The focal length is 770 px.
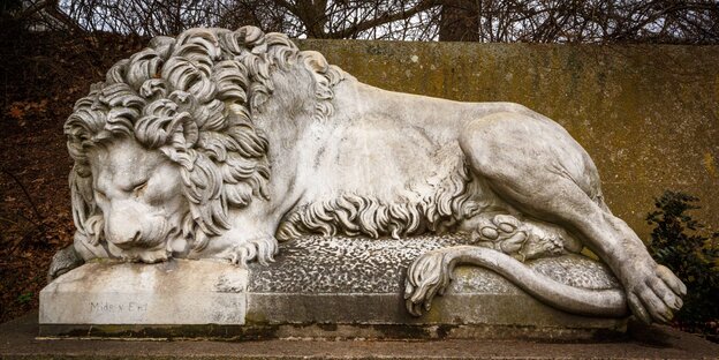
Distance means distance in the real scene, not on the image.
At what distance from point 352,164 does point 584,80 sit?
105 inches

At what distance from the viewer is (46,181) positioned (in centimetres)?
691

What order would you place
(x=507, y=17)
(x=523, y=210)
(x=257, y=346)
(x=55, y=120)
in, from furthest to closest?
1. (x=55, y=120)
2. (x=507, y=17)
3. (x=523, y=210)
4. (x=257, y=346)

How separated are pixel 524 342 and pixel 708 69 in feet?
11.5

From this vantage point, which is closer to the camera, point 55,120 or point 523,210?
point 523,210

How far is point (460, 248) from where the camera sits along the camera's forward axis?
11.0ft

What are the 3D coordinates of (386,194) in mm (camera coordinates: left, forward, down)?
(-131, 3760, 70)

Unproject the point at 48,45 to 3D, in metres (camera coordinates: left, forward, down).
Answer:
(3.27, 8.17, -1.42)

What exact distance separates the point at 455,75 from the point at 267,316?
2985 millimetres

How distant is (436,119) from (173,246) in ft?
4.72

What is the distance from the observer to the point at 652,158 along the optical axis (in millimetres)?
5711

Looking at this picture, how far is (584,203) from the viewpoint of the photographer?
354 centimetres

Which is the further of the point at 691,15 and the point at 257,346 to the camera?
the point at 691,15

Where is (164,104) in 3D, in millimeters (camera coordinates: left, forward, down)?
(845, 3352, -326)

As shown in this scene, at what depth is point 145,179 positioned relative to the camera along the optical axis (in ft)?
10.9

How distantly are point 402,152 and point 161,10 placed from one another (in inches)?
166

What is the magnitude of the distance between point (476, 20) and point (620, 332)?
3.73 meters

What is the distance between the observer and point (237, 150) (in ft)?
11.6

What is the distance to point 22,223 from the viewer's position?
638cm

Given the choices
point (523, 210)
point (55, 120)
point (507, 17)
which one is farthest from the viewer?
point (55, 120)

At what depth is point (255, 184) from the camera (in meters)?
3.54

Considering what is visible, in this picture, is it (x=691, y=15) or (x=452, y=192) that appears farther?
(x=691, y=15)

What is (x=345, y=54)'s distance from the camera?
5.61 m
